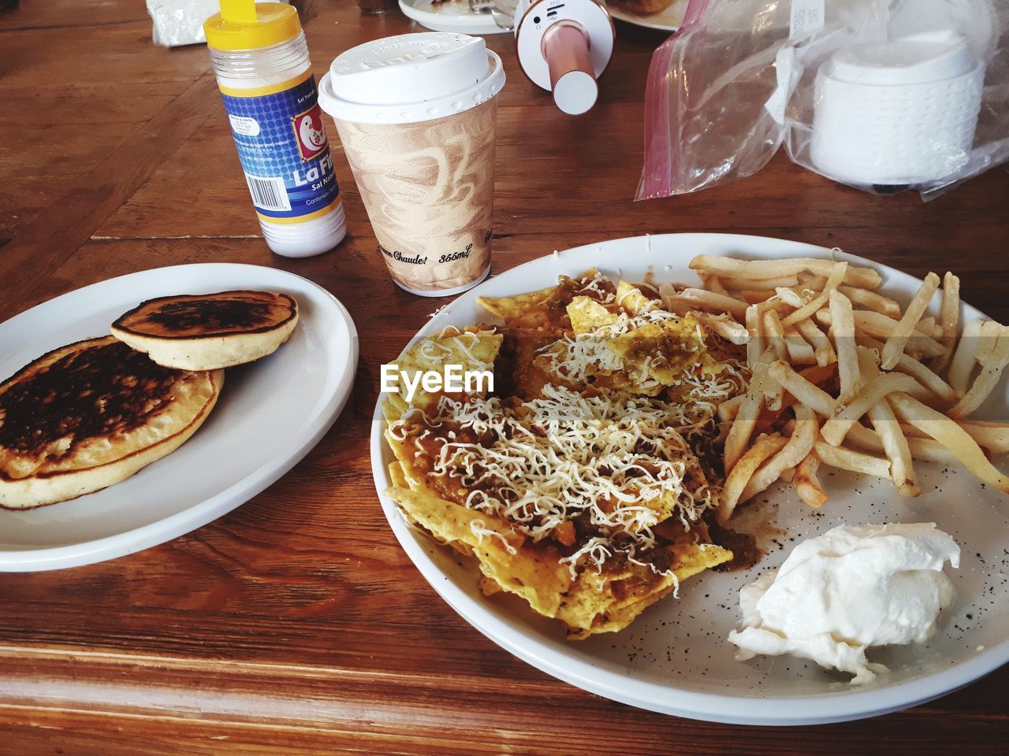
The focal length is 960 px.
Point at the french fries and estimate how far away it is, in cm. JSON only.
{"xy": [908, 323], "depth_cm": 44.0}
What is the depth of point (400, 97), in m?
0.440
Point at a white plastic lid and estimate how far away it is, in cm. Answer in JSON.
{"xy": [410, 78], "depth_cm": 43.6}
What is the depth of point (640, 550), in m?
0.384
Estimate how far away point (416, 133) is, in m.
0.451
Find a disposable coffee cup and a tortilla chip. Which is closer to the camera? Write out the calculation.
Disposable coffee cup: pixel (422, 151), depth ≈ 45.9 cm
Tortilla chip: pixel (493, 548), depth ≈ 36.7 cm
Depths: 36.7 < 45.9
Answer: tortilla chip
